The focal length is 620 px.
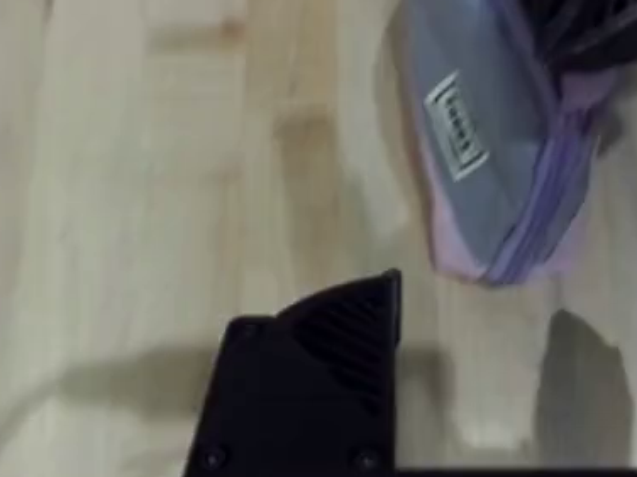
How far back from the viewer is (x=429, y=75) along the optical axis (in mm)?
276

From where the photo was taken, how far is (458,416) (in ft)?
0.901

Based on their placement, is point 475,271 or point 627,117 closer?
point 475,271

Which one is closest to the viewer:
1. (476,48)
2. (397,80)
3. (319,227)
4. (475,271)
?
(476,48)

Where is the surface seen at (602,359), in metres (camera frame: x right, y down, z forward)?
(0.138, 0.059, 0.284)

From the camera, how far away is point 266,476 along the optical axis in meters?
0.123

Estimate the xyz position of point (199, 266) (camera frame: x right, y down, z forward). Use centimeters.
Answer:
(-5.3, 1.3, 29.0)

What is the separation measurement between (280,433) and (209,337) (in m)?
0.155

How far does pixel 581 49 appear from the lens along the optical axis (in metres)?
0.195

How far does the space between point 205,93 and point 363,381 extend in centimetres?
20.5

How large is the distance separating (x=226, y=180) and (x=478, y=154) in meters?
0.120

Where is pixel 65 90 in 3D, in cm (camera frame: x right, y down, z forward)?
(-11.7, -6.9, 31.0)

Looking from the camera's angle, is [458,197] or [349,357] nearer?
[349,357]

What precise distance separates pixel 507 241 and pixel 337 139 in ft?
0.341

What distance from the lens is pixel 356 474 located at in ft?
0.378

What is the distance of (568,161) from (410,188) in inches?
3.71

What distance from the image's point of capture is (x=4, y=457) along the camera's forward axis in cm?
26.5

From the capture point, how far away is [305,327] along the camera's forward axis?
0.167 metres

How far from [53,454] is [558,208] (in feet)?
0.748

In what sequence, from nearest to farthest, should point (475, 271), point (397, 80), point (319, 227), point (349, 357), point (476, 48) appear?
point (349, 357) → point (476, 48) → point (475, 271) → point (319, 227) → point (397, 80)

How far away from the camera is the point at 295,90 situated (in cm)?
31.5

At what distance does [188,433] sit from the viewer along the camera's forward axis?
270 millimetres
